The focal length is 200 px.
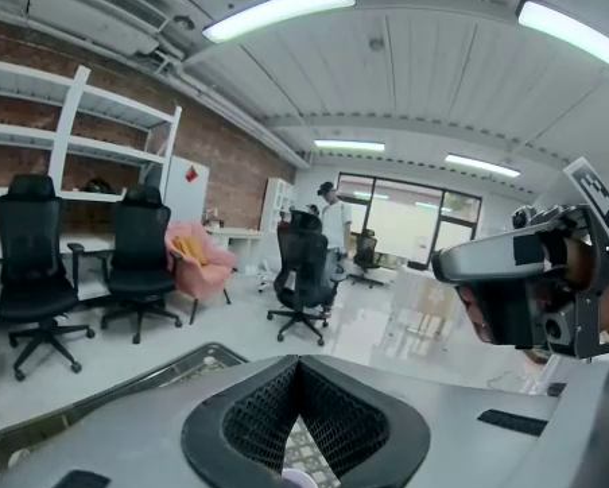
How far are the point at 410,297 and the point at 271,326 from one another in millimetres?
1521

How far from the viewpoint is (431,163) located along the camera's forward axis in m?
3.788

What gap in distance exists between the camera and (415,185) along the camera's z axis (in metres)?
4.239

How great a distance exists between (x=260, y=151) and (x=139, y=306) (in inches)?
135.64

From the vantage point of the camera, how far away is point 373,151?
404.4cm

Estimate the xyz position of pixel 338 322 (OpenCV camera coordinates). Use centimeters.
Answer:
(40.9, 91.9, 226.4)

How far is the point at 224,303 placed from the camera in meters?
2.088

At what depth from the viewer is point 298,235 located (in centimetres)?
159.0

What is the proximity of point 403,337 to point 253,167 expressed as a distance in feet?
12.176

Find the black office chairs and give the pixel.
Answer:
(34, 267)

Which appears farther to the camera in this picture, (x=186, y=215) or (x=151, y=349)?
(x=186, y=215)

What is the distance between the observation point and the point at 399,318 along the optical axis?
2.537 metres

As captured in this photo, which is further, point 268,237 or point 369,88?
point 268,237

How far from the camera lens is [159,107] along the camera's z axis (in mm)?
1891

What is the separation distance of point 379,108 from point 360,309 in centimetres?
286.1

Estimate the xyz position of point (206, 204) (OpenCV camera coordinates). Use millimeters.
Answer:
(-1506, -634, 2943)

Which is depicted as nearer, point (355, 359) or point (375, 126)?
point (355, 359)

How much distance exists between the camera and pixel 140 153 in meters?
1.419
